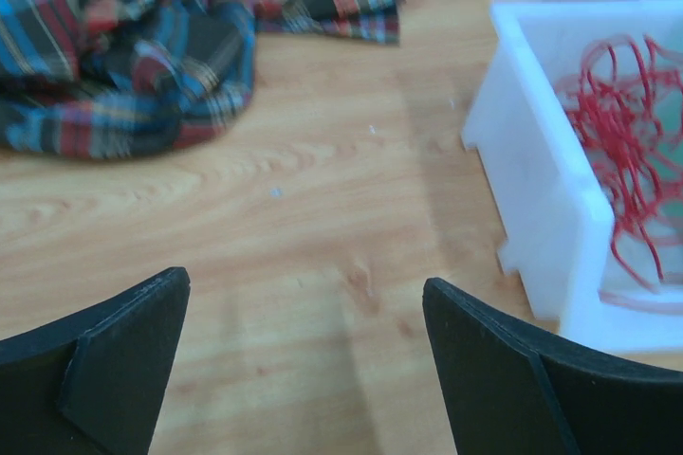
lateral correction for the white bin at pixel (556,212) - Right.
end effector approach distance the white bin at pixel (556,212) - 4.2 cm.
